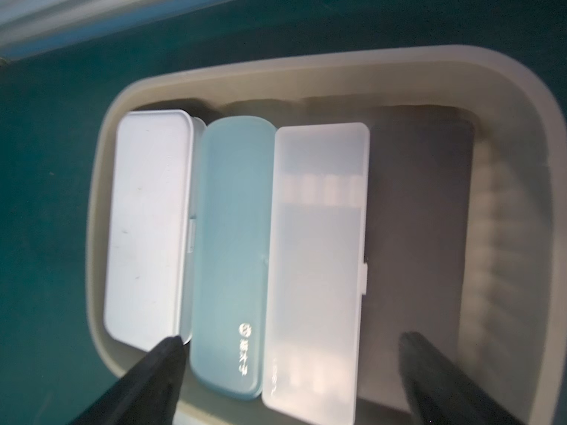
The approach-axis offset between the TCP and the teal case located at <234, 233> is 11.4 cm.
Relative to the jaws and in their own frame, the dark case located at <419, 233> is 8.8 cm right, 0.1 cm up and 8.9 cm forward.
Measured along the approach axis, the fingertips are short of the white case located at <149, 225> by 12.9 cm.
To center on the teal case located at <234, 233>, the arm must translate left.
In this image, the white case located at <149, 225> sits on the gripper's left.
